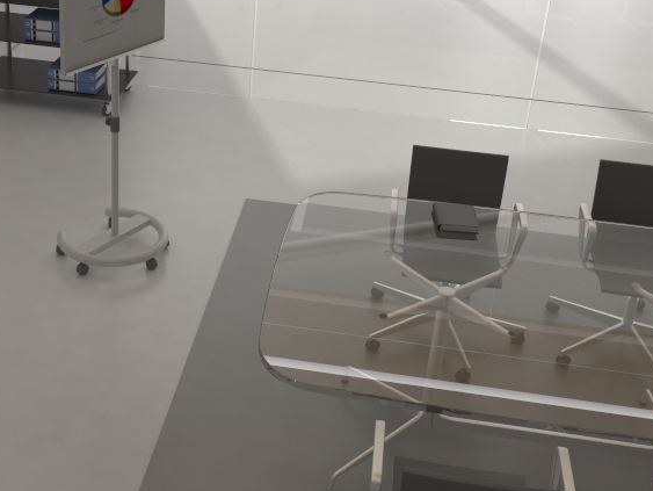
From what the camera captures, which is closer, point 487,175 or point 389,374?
point 389,374

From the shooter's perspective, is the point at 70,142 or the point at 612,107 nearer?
the point at 70,142

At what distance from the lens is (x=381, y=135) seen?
21.9ft

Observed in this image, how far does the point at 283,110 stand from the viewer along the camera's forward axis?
22.6 feet

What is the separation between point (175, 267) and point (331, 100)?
7.84 ft

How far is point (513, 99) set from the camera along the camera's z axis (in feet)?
22.6

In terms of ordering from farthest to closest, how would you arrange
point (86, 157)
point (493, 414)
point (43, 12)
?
point (43, 12), point (86, 157), point (493, 414)

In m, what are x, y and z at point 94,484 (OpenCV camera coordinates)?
(-0.83, 0.85, 3.70)

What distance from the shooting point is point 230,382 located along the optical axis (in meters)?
4.28

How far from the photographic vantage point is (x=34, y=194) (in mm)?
5544

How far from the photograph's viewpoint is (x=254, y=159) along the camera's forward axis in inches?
244

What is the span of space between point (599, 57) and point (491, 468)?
141 inches

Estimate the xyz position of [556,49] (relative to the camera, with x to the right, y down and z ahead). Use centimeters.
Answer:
(149, -127, 669)

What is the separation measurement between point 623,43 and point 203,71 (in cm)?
277

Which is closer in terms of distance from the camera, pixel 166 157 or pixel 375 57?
pixel 166 157

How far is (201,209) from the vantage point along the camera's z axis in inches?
219

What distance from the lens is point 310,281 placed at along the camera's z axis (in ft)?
12.0

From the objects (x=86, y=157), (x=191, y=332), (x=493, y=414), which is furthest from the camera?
(x=86, y=157)

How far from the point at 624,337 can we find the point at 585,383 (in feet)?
1.11

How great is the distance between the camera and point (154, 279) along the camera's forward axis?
4.92 m

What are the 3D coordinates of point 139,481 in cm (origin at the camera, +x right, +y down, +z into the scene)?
(-67, 85, 374)

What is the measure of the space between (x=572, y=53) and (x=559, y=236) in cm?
293

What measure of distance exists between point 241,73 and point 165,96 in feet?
1.80
